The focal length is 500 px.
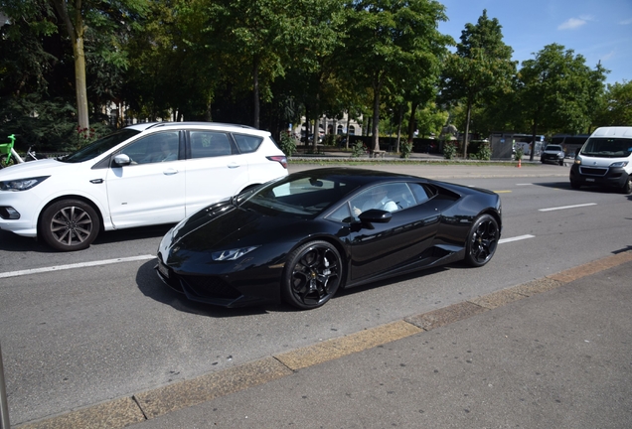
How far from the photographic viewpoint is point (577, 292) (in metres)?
5.60

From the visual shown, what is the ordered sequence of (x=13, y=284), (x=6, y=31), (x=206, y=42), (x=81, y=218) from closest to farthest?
1. (x=13, y=284)
2. (x=81, y=218)
3. (x=6, y=31)
4. (x=206, y=42)

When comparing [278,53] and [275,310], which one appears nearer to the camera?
[275,310]

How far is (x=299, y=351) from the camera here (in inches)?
152

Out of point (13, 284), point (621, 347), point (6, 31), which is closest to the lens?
point (621, 347)

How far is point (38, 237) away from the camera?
642cm

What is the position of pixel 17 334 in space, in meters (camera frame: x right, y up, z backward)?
(-2.36, -0.95, -4.00)

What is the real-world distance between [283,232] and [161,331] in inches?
52.5

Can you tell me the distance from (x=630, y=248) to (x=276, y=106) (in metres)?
35.9

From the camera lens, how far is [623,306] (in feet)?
17.1

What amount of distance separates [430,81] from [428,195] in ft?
90.9

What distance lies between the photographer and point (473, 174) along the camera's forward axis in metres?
22.4

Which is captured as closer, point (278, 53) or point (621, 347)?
point (621, 347)

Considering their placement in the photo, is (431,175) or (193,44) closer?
(431,175)

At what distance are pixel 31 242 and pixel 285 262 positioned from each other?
4.32 metres

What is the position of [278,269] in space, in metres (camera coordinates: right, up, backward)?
(-0.33, -0.48, -4.41)

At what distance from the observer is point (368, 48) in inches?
1154

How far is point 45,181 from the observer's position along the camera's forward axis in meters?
6.29

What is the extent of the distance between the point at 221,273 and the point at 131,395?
4.33 feet

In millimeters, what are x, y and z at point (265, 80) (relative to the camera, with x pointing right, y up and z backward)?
(-2857, 7610, -28750)

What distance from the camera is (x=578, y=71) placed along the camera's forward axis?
4094 cm

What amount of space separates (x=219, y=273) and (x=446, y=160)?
31.1 meters

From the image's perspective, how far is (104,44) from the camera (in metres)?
22.5
